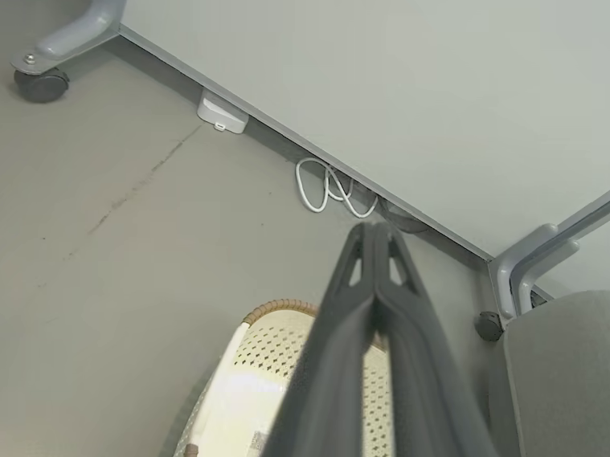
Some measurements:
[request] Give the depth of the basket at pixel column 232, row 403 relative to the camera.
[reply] About 519 millimetres from the camera.
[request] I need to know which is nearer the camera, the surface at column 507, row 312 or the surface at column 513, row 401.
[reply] Pretty sure it's the surface at column 513, row 401.
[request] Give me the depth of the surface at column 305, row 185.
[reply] Maybe 846 millimetres.
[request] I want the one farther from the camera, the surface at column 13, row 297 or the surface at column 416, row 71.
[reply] My answer is the surface at column 416, row 71.
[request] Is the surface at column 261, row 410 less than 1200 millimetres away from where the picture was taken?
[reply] Yes.
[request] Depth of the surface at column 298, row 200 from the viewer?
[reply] I'd say 811 millimetres.
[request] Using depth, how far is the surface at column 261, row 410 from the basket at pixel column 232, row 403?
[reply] They're about 39 millimetres apart.
